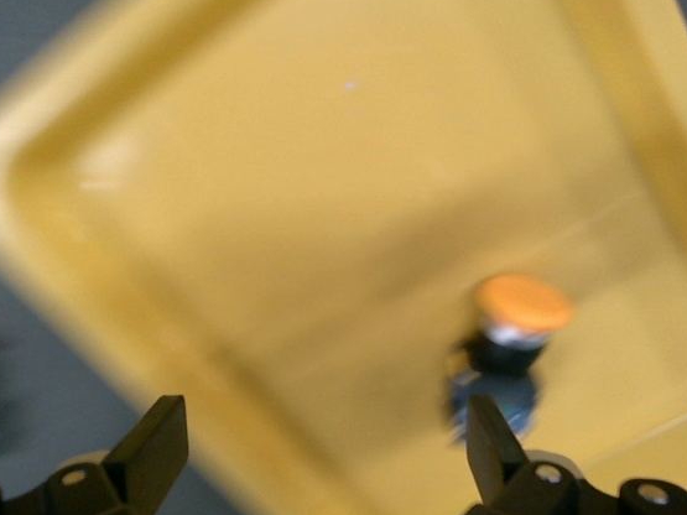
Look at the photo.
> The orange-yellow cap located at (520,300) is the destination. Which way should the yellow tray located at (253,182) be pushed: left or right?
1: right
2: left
1
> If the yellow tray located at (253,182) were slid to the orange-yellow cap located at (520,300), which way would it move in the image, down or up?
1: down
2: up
1
